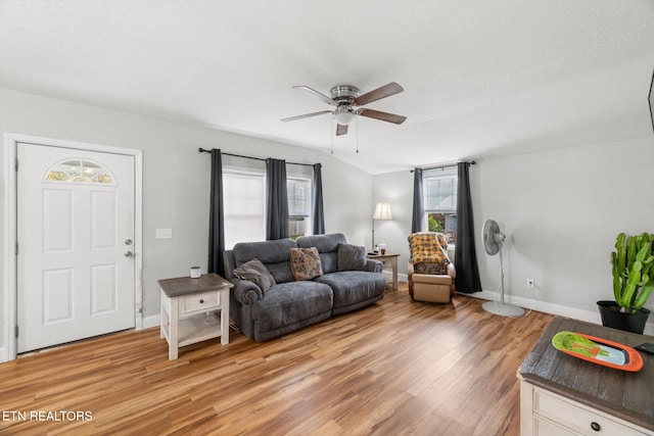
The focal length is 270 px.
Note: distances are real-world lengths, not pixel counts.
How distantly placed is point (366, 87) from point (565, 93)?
73.5 inches

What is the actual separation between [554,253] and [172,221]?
5074 millimetres

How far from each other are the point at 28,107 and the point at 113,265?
170cm

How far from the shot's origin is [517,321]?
3408mm

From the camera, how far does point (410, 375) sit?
2260 millimetres

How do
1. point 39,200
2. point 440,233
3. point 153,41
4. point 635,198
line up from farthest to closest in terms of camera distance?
point 440,233
point 635,198
point 39,200
point 153,41

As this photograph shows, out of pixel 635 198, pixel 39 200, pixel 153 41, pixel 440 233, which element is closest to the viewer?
pixel 153 41

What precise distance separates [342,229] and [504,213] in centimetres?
268

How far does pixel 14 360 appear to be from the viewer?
96.0 inches

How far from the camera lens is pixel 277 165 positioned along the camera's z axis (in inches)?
161

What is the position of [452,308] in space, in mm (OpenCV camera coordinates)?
(1802, 1309, 3846)

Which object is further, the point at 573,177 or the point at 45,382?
the point at 573,177

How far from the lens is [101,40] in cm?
182

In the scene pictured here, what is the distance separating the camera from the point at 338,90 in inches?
91.7

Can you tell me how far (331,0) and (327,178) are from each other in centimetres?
349

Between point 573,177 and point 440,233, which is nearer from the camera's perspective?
point 573,177

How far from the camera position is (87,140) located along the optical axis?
279 cm

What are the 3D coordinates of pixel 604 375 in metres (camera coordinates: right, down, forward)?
(1.16, 0.66, 1.12)

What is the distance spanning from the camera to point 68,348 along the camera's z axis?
2.65 meters

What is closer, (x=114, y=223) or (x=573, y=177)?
(x=114, y=223)

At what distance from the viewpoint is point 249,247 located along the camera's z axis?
3527mm

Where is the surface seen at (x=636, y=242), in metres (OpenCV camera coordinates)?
(3.33, 0.26, 2.88)

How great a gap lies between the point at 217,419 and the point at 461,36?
3.02 metres
